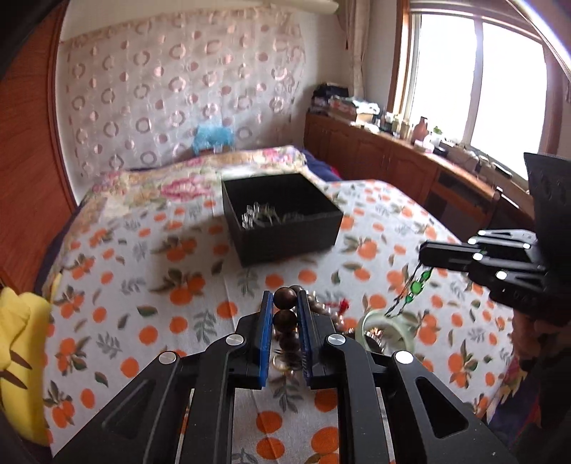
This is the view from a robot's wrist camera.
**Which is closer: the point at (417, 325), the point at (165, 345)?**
the point at (165, 345)

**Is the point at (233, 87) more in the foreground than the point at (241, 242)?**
no

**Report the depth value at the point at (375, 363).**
7.1 cm

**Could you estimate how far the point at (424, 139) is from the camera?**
115.8 cm

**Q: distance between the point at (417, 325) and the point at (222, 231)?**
28.1 cm

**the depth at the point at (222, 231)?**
30.2 cm

